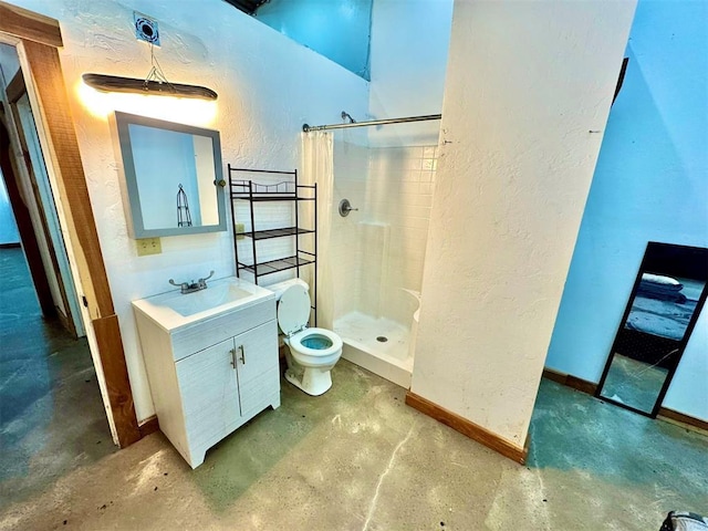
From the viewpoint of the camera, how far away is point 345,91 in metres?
2.38

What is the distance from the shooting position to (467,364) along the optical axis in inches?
64.0

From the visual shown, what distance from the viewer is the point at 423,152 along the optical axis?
2430mm

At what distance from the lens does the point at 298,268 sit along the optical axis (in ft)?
7.48

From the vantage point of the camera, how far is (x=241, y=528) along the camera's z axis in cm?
120

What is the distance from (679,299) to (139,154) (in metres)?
3.15

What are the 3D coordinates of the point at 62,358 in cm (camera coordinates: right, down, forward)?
(-230, 74, 222)

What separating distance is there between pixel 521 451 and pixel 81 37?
2.84 meters

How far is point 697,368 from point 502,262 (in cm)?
153

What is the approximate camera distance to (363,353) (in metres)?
2.28

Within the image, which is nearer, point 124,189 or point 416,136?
point 124,189

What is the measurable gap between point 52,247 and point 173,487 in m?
2.32

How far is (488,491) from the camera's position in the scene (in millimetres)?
1387

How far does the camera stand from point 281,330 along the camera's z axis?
201 centimetres

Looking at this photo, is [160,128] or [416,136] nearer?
[160,128]

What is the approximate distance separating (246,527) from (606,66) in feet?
7.77

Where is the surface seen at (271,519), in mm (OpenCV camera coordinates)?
(-363, 1118, 1236)

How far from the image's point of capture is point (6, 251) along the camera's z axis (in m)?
5.10

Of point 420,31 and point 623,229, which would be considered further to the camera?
point 420,31

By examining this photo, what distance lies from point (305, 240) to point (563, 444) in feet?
7.11

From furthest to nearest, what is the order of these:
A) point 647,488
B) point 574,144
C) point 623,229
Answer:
point 623,229, point 647,488, point 574,144

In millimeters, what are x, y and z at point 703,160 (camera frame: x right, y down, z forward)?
(1906, -571, 1533)

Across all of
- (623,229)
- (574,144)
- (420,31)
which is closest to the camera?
(574,144)
